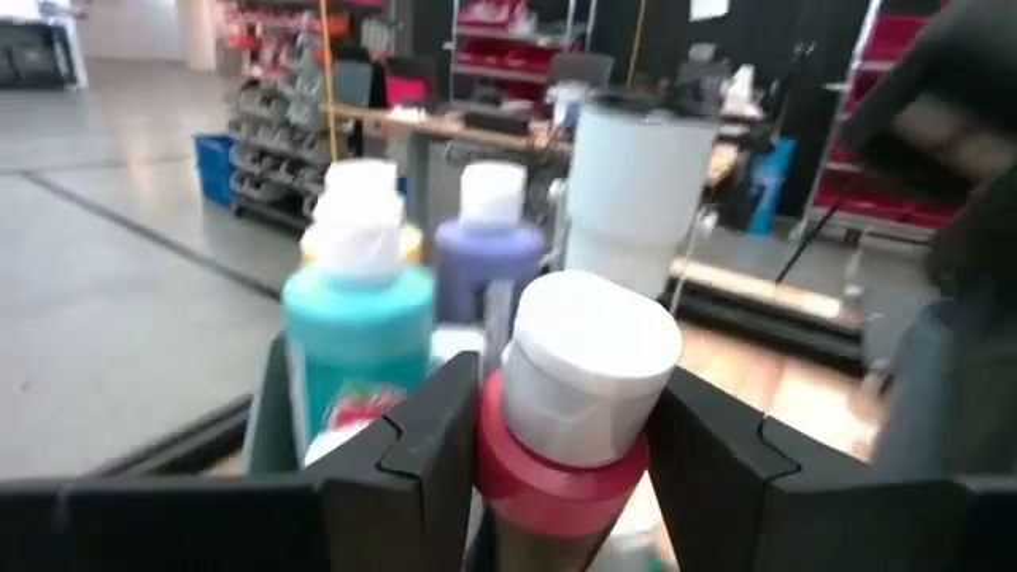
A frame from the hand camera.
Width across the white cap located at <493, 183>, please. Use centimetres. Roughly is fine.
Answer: roughly 3 cm
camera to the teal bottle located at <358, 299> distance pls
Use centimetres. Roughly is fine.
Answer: Depth: 16 cm.
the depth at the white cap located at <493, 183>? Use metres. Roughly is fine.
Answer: Roughly 0.23 m from the viewpoint.
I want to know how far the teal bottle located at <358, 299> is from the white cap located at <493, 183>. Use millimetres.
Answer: approx 91 mm
